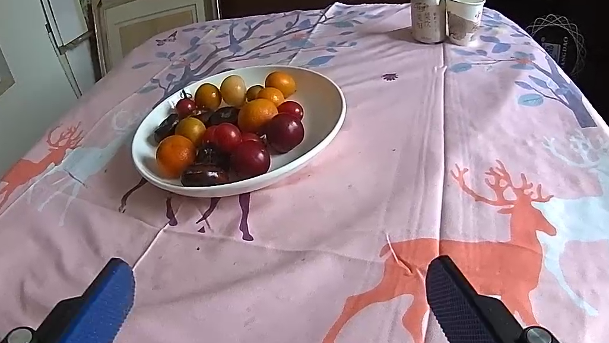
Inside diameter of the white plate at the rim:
241 mm
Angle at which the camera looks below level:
40 degrees
